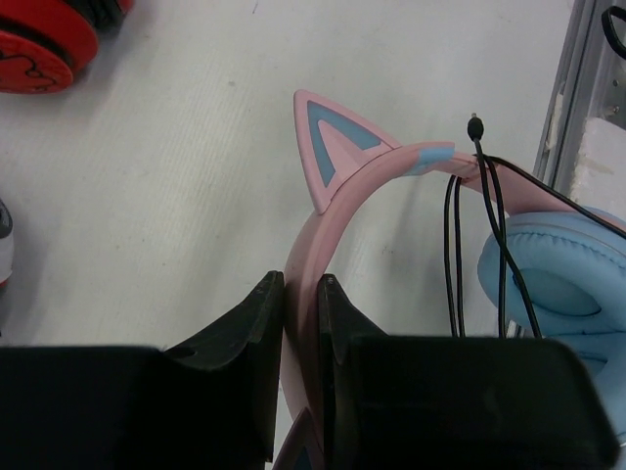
[request] Along the viewing direction, how far away is pixel 514,17 (meters)? Return JSON.
[reply] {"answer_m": 0.346}
[request] Along the viewing direction, how far away is pixel 232,143 (meters)? Return JSON.
[reply] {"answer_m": 0.266}
[request] Along the viewing direction, how far away is pixel 85,174 (meters)? Return JSON.
[reply] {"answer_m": 0.238}
[request] Along the viewing direction, how far away is pixel 0,326 (meters)? Return JSON.
[reply] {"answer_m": 0.222}
[request] Along the viewing direction, how far away is pixel 596,23 (meters)? Return JSON.
[reply] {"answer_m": 0.367}
[request] Along the viewing direction, how far away is pixel 113,121 (meters)? Return JSON.
[reply] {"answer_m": 0.245}
